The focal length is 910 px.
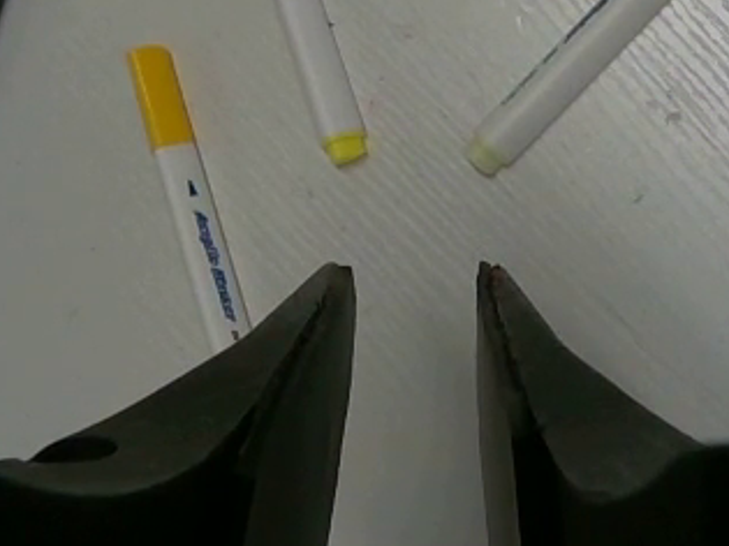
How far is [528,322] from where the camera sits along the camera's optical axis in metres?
0.119

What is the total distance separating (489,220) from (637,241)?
0.131ft

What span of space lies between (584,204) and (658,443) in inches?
6.42

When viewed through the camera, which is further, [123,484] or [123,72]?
[123,72]

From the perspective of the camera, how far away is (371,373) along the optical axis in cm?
26.0

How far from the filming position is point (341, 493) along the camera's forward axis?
0.876 ft

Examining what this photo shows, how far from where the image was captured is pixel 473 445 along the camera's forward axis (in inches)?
9.98

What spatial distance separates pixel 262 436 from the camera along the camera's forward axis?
3.34 inches

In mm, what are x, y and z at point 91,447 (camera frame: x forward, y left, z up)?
(81, 23, -15)

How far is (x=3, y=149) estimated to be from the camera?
290mm

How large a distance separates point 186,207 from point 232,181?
0.049ft

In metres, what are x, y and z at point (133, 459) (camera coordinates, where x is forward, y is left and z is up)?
(0.076, 0.018, -0.015)

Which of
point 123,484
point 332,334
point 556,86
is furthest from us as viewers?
point 556,86

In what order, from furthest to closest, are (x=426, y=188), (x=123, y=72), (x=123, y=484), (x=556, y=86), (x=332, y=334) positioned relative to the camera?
(x=123, y=72) → (x=426, y=188) → (x=556, y=86) → (x=332, y=334) → (x=123, y=484)

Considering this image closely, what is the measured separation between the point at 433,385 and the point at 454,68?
8.8cm

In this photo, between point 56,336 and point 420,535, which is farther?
point 56,336

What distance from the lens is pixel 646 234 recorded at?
0.763ft

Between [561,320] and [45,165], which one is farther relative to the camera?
[45,165]

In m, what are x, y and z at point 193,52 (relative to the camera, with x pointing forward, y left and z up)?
(0.267, 0.050, 0.065)

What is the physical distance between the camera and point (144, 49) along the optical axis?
0.265 metres

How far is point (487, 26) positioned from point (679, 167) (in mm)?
64

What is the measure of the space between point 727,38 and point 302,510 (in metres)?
0.175

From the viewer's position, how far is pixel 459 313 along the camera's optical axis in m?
0.251
